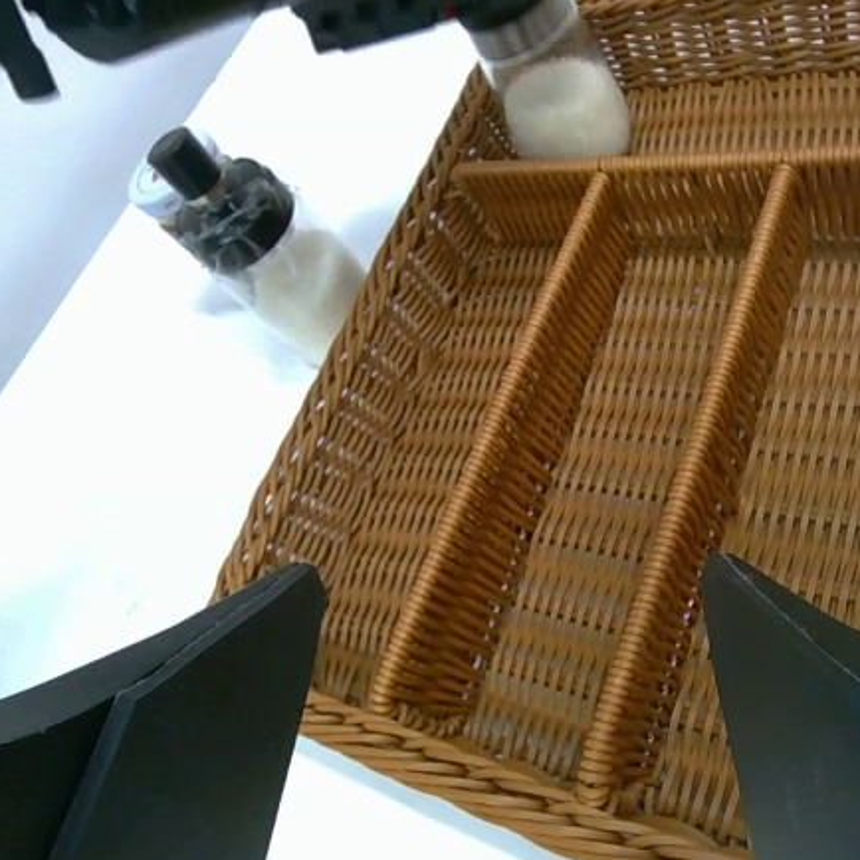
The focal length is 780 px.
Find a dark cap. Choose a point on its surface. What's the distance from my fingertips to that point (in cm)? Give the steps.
Where the fingertips would meet: at (510, 577), depth ≈ 14.9 cm
Dark cap: at (179, 153), depth ≈ 35.6 cm
Ahead = object depth − fingertip depth = 35.6 − 14.9 = 20.7 cm
Right of the fingertips ≈ -16.0 cm
Down from the fingertips ≈ -16.8 cm
Straight-line distance = √(ahead² + right² + down²) = √(20.7² + (-16.0)² + (-16.8)²) = 31.1 cm
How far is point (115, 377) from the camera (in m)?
0.557
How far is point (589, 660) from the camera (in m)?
0.305
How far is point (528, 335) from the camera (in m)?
0.324
